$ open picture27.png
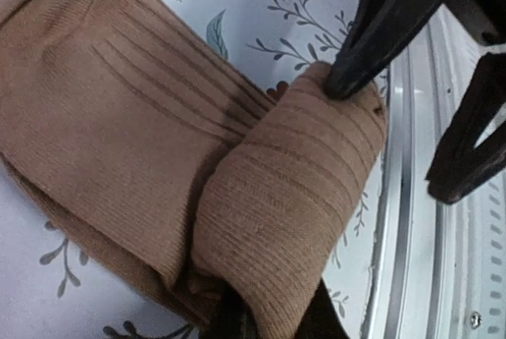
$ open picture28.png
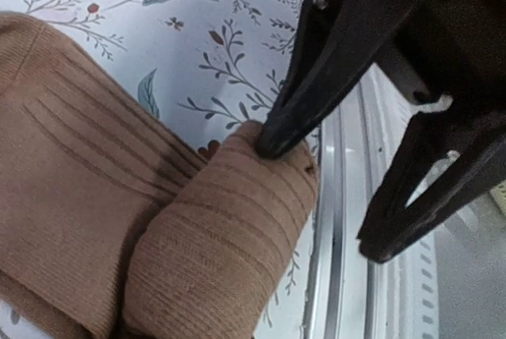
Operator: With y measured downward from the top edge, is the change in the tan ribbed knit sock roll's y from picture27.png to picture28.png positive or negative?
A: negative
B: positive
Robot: B
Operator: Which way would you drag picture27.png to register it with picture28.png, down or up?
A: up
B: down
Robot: B
